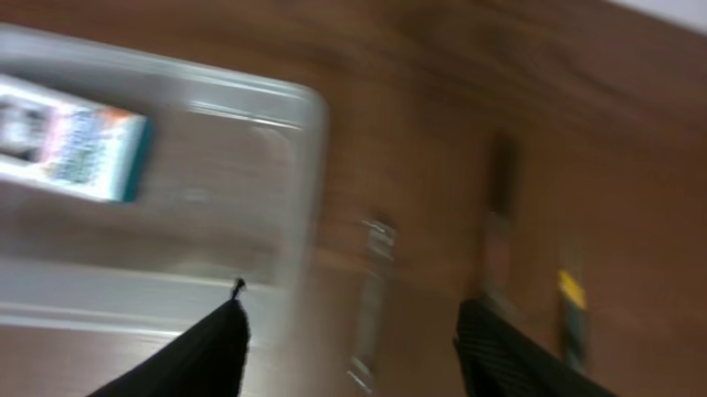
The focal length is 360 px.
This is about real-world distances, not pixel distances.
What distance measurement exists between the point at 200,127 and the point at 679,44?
529mm

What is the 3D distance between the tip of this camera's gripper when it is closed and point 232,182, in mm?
273

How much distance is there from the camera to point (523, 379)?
60mm

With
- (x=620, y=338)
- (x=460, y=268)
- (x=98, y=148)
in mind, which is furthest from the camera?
(x=620, y=338)

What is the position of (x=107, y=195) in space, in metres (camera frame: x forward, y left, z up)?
(0.301, 0.205, 0.001)

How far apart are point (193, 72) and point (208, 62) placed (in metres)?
0.016

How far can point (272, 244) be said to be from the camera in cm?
34.5

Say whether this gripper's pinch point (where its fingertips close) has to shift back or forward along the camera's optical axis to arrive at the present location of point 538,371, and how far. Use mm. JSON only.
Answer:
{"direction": "back", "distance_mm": 37}

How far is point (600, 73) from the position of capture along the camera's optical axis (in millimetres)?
391

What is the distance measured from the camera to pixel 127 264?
1.072ft

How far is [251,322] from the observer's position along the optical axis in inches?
13.50

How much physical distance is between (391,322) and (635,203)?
305 millimetres

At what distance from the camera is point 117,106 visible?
0.324 meters

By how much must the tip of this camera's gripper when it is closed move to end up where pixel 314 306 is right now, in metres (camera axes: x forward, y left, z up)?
(0.256, 0.035, -0.072)

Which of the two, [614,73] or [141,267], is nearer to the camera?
[141,267]

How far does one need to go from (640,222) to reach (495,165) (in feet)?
0.609

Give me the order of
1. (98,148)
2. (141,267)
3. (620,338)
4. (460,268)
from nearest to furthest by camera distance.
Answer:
(98,148), (141,267), (460,268), (620,338)

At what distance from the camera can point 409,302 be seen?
36.4cm

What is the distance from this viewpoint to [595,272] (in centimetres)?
39.2

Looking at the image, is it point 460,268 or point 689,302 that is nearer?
point 460,268

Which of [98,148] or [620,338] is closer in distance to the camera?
[98,148]

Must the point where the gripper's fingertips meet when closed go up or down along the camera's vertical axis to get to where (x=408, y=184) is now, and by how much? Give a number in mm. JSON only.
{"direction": "up", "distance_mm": 47}

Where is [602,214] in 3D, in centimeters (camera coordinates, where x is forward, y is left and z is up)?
(39.3, -27.9, -1.9)

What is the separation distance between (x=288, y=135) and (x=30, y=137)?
0.718ft

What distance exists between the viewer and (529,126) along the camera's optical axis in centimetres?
38.0

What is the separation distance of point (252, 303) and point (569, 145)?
370 mm

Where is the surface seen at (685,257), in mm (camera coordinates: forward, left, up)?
(407, -384, -70)
